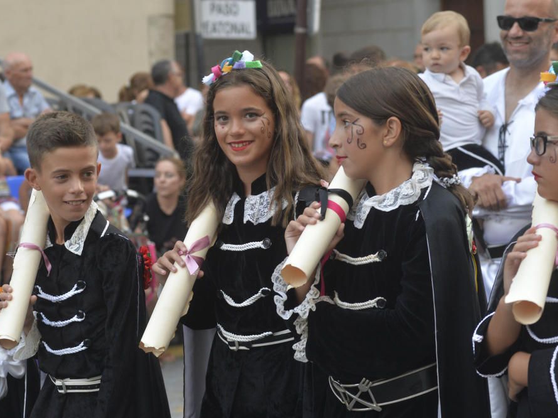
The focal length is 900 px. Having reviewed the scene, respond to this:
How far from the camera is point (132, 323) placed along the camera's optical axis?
3.44 m

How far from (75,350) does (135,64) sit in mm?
12942

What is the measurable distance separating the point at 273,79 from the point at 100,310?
1124 mm

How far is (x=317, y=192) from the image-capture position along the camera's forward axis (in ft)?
10.5

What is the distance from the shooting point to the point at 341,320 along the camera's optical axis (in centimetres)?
300

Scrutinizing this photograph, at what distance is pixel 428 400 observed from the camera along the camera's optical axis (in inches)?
117

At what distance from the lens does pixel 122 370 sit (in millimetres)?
3383

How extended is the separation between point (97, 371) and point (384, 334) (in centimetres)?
118

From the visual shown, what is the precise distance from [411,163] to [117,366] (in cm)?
133

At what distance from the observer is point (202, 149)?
373cm

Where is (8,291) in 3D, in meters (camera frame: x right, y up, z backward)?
(-1.03, -0.32, -3.44)

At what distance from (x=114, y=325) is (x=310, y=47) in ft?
47.9

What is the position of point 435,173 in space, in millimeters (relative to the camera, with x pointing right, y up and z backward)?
(531, 120, -3038)

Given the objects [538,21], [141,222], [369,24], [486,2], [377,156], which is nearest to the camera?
[377,156]

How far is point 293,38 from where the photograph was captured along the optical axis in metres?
19.0

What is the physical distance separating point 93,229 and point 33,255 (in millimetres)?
252

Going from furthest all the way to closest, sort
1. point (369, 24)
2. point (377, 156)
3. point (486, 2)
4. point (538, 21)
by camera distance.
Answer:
point (369, 24)
point (486, 2)
point (538, 21)
point (377, 156)

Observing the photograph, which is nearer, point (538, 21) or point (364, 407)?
point (364, 407)

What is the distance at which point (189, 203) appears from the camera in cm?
369

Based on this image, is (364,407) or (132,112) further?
(132,112)

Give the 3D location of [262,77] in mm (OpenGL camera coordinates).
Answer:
(-63, 516, -3522)

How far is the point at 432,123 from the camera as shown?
9.99ft

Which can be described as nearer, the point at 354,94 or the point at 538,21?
the point at 354,94
